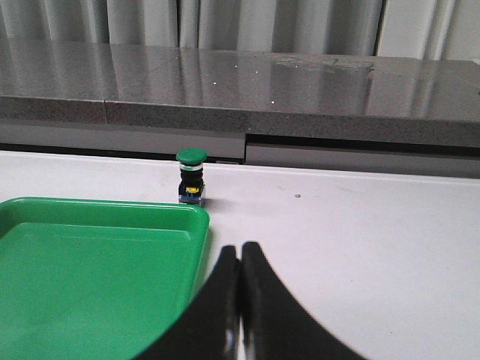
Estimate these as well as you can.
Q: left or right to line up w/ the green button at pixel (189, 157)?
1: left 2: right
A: 1
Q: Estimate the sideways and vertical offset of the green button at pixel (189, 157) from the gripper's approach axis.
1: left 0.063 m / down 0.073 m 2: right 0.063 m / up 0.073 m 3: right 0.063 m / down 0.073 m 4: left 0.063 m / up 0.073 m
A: 1
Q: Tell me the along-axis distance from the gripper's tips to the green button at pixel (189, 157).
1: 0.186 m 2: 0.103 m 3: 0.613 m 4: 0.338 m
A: 4
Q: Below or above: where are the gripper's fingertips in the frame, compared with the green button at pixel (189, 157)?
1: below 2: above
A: 1
